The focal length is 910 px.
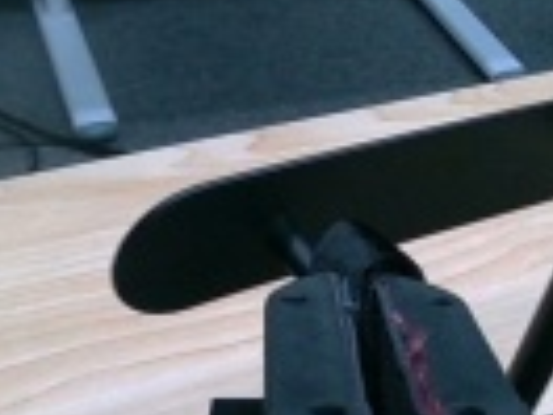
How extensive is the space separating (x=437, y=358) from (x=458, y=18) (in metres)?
1.667

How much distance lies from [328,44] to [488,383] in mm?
1600

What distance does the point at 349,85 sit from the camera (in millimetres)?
1558

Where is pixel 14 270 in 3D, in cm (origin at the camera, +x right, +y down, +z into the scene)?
(-10.9, 2.6, 37.6)

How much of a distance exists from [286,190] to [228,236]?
1.1 centimetres

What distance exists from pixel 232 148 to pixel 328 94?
1107 mm

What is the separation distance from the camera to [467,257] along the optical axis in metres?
0.406

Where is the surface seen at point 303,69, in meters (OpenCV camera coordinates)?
(0.046, -0.232, 1.586)

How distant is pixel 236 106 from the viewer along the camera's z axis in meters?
1.490

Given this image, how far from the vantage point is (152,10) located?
1675 millimetres

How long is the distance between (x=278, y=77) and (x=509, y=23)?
0.489m

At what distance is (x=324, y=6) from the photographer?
1.745 meters

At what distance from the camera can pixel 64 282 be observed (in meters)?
0.373

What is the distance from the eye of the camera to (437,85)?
1583 mm

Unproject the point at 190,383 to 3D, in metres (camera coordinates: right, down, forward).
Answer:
(-0.033, 0.067, 0.341)

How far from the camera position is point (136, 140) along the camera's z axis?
1402mm

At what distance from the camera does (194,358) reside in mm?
350
